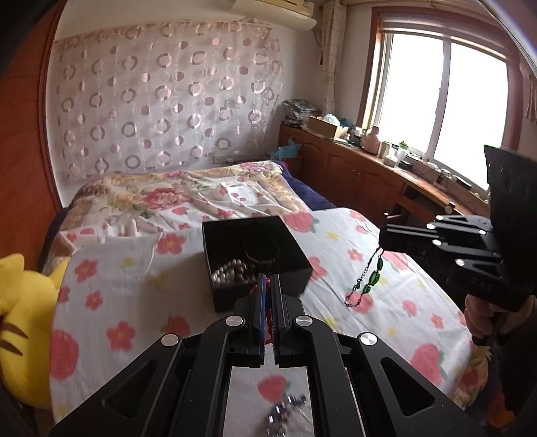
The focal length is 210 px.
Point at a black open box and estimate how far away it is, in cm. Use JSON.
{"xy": [258, 255], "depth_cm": 32.8}
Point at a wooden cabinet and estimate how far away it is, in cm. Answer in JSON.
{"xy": [369, 168], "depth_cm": 134.7}
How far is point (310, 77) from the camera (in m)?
1.891
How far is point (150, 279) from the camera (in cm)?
26.7
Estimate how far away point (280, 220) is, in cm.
33.9
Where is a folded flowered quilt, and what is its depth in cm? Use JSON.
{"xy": [188, 195], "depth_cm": 102.0}
